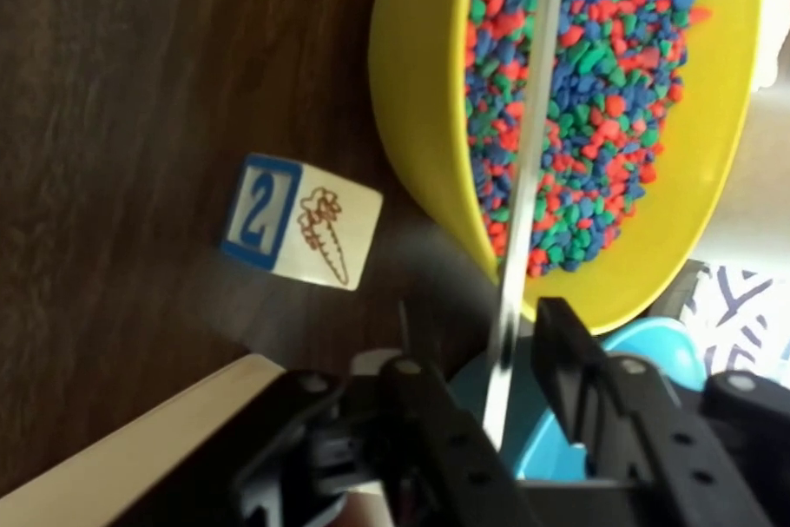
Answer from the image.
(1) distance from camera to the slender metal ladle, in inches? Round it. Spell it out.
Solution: seven inches
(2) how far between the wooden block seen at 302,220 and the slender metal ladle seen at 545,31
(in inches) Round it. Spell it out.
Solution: three inches
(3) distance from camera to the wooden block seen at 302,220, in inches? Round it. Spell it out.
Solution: seven inches
